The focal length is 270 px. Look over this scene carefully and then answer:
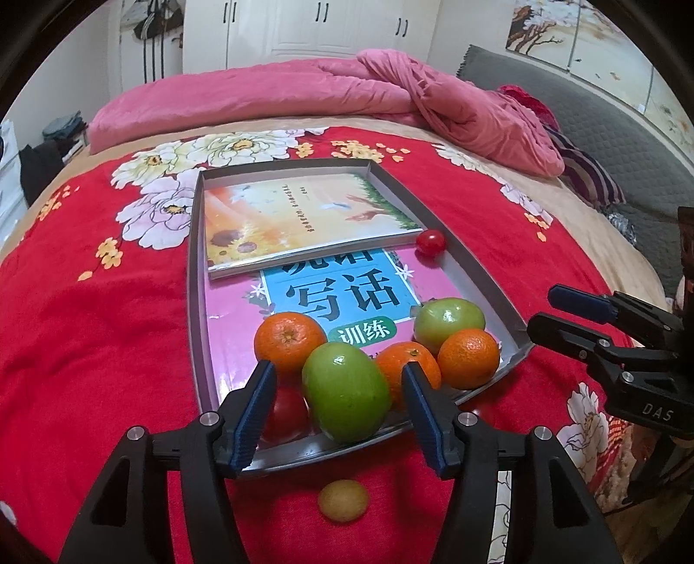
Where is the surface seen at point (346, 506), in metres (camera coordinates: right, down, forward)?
(0.002, 0.105, 0.104)

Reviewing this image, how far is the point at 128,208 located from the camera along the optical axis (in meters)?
0.228

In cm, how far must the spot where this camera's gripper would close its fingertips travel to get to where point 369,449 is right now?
5.7

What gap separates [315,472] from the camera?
0.411 ft

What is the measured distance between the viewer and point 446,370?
0.136 meters

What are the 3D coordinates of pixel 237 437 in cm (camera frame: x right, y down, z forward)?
(-3.0, 4.1, 6.6)

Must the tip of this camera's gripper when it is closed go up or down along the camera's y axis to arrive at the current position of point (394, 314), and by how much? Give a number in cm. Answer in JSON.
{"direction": "up", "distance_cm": 2.2}

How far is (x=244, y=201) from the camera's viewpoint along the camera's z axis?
10.06 inches

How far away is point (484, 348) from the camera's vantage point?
13.2 cm

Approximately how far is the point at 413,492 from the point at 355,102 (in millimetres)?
777

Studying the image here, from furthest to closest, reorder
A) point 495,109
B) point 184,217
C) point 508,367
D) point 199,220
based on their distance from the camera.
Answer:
point 495,109, point 184,217, point 199,220, point 508,367

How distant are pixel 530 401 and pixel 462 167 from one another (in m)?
0.414

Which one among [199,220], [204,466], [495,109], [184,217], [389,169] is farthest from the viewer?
[495,109]

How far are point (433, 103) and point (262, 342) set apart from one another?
71.2 centimetres

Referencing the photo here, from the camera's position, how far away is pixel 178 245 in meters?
0.211

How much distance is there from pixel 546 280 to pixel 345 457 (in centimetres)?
30.8

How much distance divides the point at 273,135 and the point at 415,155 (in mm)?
250

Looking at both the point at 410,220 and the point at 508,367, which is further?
the point at 410,220

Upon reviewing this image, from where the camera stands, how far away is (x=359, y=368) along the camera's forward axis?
0.369 feet

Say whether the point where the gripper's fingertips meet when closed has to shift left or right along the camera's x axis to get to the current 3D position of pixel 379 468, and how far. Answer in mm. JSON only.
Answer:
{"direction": "right", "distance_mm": 22}

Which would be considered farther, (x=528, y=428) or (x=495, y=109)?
(x=495, y=109)

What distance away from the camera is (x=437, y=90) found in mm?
487

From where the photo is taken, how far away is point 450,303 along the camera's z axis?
0.554ft

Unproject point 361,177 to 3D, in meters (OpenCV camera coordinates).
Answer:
(0.025, -0.156, 0.325)

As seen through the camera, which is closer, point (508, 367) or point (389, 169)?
point (508, 367)

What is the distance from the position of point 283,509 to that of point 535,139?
107.0cm

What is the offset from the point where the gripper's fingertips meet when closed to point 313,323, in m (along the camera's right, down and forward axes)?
(-0.016, -0.020, 0.018)
